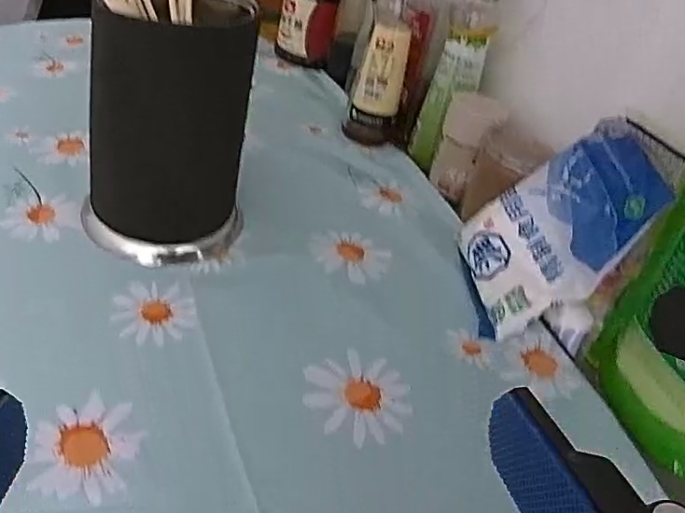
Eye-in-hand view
To retreat from the blue bag located at (568, 218), should a gripper at the image's centre head right or left in the picture?
left

To centre the cloth located at (220, 452) in the next shot, should the wrist yaw right or left?
left

